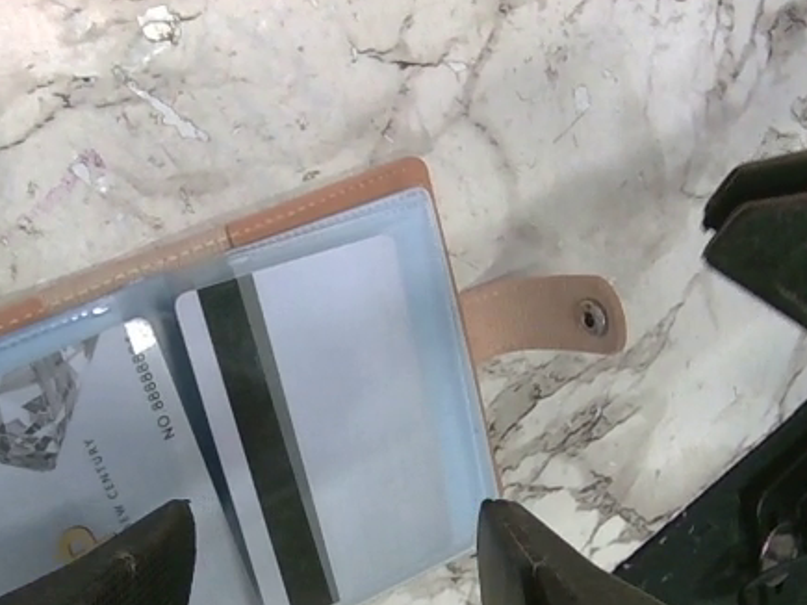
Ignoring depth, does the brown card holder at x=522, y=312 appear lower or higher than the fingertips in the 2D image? Higher
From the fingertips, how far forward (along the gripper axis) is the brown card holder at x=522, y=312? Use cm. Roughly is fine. ~9 centimetres
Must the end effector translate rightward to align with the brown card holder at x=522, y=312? Yes
